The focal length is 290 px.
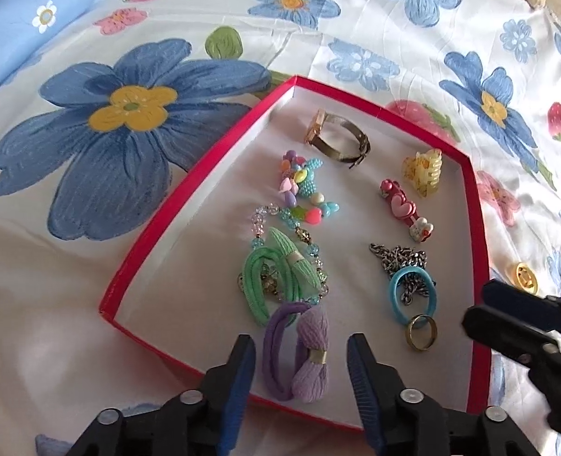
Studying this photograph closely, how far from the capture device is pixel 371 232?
202 mm

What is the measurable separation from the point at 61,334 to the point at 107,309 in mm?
39

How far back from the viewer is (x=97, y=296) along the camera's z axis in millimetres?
134

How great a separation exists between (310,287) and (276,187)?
83 millimetres

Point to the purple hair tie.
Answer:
(296, 361)

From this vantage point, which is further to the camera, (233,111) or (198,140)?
(233,111)

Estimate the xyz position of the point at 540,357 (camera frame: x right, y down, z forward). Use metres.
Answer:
(0.111, 0.051, 0.076)

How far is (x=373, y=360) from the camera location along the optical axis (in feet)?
0.291

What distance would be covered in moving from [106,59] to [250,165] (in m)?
0.245

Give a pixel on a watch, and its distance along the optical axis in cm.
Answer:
[337,137], 26.2 cm

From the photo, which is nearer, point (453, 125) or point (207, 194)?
point (207, 194)

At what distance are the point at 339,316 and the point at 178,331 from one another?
9.1cm

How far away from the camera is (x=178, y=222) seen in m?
0.169

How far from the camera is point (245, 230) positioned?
182 mm

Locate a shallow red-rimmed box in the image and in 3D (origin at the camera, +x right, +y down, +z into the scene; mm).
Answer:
(201, 172), at (-50, -36, 180)

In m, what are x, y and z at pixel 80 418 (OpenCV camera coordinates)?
(-0.100, 0.086, 0.092)

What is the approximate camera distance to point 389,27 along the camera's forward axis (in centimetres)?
38.8

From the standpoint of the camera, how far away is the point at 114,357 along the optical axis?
118 millimetres

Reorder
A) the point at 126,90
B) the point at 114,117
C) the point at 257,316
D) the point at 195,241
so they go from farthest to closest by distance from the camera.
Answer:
1. the point at 126,90
2. the point at 114,117
3. the point at 195,241
4. the point at 257,316

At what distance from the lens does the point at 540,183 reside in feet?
1.173
